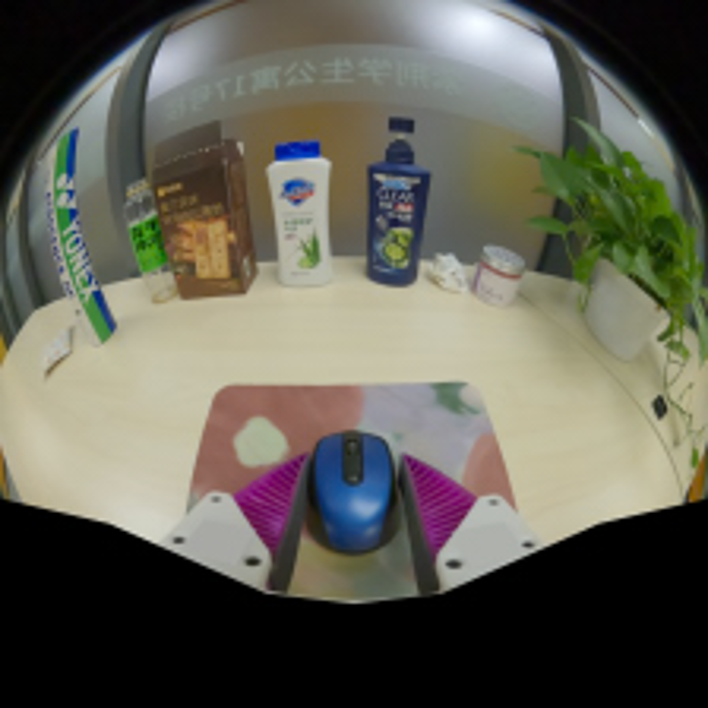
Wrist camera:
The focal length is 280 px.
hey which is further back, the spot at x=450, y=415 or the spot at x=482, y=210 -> The spot at x=482, y=210
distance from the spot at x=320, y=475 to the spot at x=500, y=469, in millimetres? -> 149 mm
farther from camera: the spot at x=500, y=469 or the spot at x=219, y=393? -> The spot at x=219, y=393
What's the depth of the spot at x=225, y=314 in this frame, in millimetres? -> 337 mm
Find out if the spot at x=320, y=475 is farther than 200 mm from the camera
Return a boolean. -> False
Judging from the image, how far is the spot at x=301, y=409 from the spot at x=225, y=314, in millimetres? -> 190 mm
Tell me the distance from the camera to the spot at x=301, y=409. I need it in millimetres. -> 234 mm
